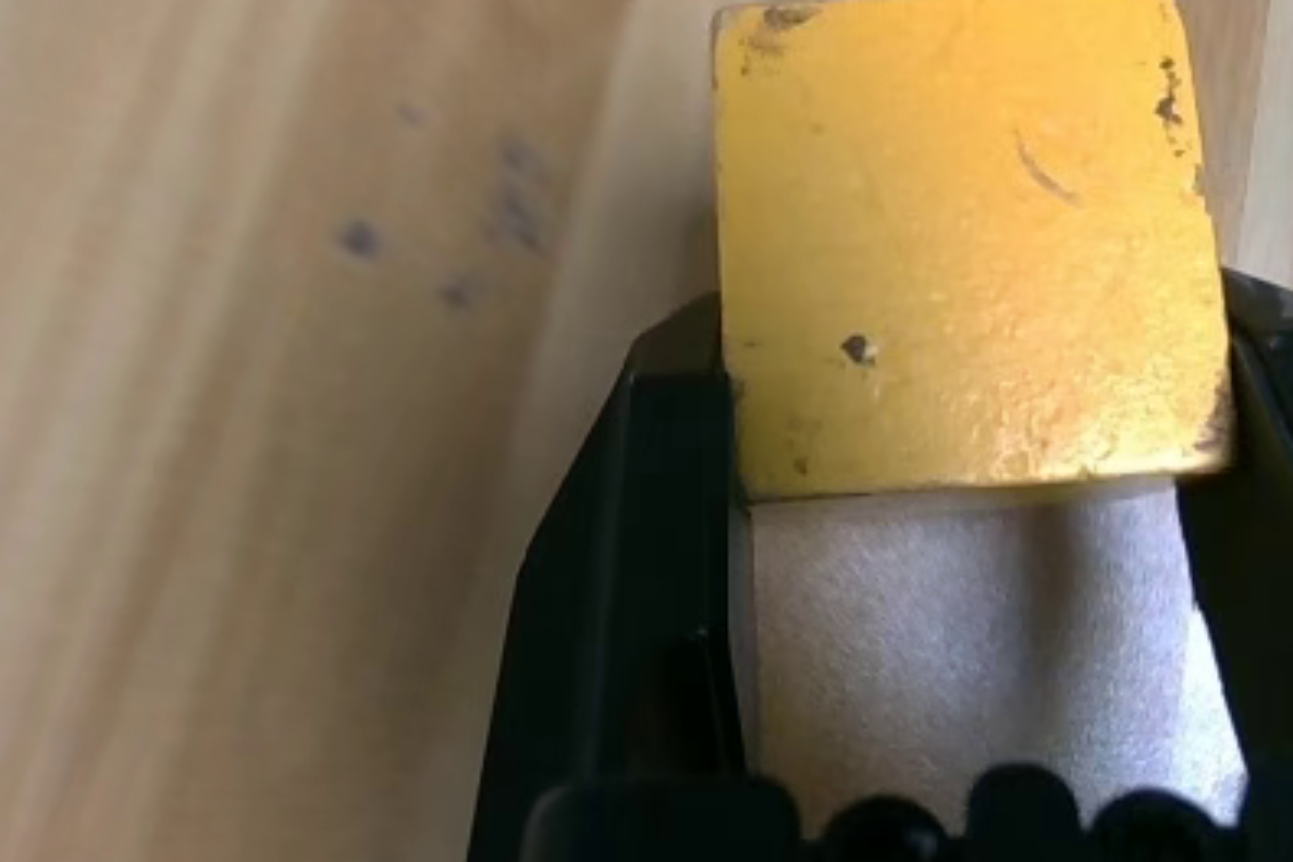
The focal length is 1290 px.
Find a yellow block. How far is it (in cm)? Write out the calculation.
Location: (971, 288)
Edge pixels: (722, 254), (1208, 223)
Apparent size = sqrt((1208 - 722)^2 + (254 - 223)^2) = 487 px
True size ≈ 4.0 cm
Distance from the camera = focal length * true size / apparent size = 1290 * 4.0 / 487 = 10.6 cm
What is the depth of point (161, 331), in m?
0.155
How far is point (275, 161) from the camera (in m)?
0.161
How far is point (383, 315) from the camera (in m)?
0.156
